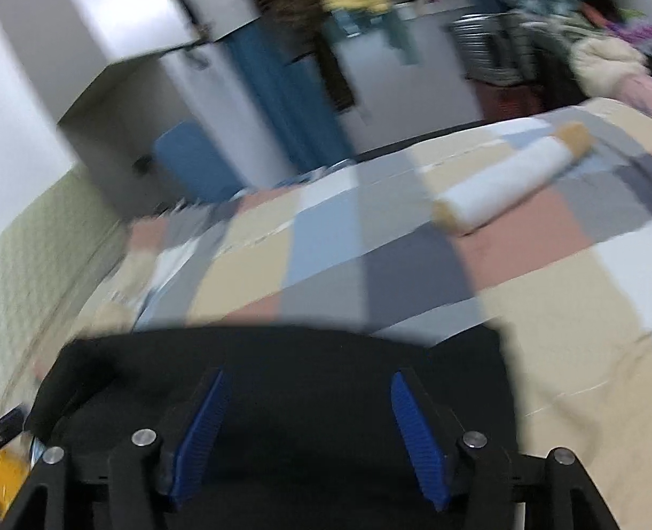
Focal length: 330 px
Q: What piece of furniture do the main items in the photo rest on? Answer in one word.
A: Bed
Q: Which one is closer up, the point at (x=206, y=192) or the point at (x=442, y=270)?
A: The point at (x=442, y=270).
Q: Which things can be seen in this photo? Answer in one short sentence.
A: A black cloth and a white roll with tan ends lie on a patchwork-patterned bed, with blue fabric, a suitcase and piled clothes behind, and a gripper in front.
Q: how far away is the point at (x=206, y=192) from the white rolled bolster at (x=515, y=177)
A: 110.5 cm.
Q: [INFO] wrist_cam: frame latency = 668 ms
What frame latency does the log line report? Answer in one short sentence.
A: The reported frame latency is 668 ms.
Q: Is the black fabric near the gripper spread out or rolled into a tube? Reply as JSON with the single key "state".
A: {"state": "spread out"}
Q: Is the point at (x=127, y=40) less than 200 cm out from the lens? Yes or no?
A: Yes.
